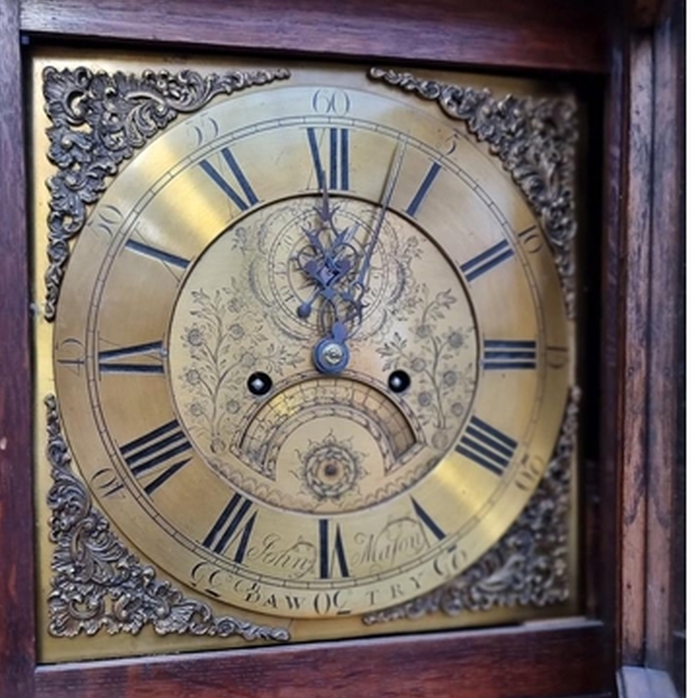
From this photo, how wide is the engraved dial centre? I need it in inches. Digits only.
6.5
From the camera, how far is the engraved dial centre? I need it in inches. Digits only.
20.3
